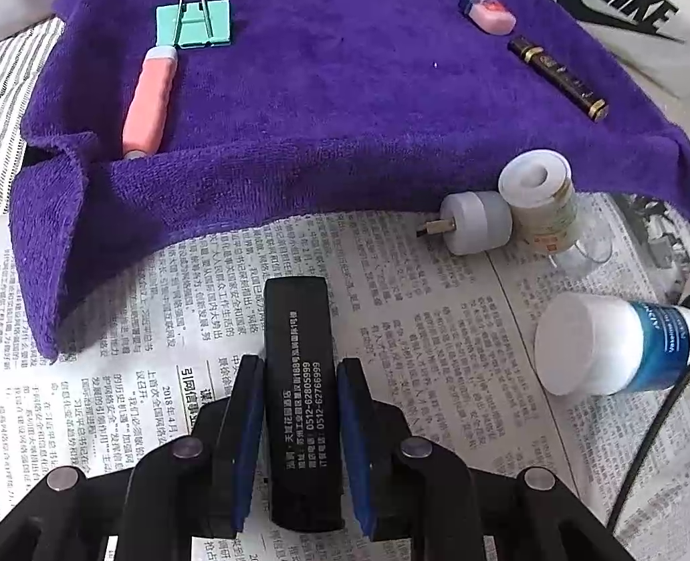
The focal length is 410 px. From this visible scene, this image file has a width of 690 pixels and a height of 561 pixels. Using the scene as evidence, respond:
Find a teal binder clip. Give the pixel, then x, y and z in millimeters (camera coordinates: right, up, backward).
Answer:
[193,19], at (-78, 141, -177)

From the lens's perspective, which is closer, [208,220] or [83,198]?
[83,198]

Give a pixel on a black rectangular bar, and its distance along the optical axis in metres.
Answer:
(301,402), 0.111 metres

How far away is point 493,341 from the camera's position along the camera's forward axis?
0.143 m

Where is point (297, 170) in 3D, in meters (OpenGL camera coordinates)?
(-0.015, 0.035, -0.125)

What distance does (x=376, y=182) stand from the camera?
5.51 inches

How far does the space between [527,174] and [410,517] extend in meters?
0.125

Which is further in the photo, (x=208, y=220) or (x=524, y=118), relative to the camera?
(x=524, y=118)

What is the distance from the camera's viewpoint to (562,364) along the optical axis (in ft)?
0.409

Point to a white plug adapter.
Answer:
[473,223]

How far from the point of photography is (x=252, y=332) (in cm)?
13.2

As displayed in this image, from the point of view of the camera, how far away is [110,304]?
0.412 ft

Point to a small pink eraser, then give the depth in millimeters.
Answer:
(490, 15), 226 millimeters

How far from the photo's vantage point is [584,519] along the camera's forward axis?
56 mm

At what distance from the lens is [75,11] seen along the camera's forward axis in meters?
0.150

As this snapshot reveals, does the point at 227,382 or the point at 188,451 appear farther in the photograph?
the point at 227,382

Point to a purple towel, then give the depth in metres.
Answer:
[339,95], 0.180 metres

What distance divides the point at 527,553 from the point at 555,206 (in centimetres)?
11.3

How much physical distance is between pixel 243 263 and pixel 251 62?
0.114m

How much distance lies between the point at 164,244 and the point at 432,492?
0.391ft

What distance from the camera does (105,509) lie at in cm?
6.1

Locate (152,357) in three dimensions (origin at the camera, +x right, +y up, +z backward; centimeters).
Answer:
(-6.2, -2.6, -12.1)

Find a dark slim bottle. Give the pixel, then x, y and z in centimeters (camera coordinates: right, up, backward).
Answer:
(559,78), at (14.3, 12.7, -21.6)
